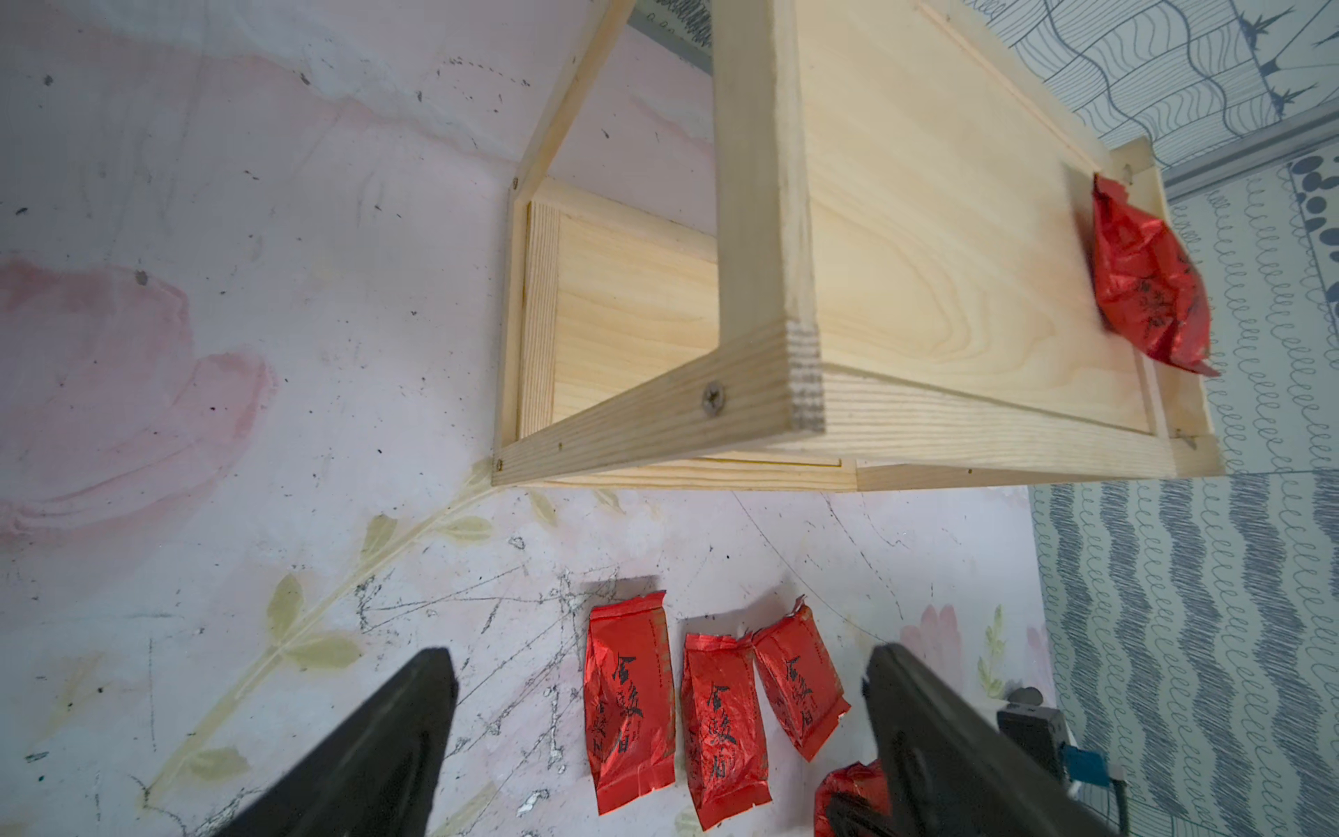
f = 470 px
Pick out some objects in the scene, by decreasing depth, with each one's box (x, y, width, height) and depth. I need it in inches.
red foil packet: [752, 596, 98, 164]; 13.3 in
red foil packet: [681, 634, 90, 197]; 11.4 in
red foil packet: [584, 591, 92, 224]; 10.6 in
red foil packet: [1093, 175, 125, 202]; 8.6 in
wooden shelf rack: [493, 0, 730, 491]; 5.5 in

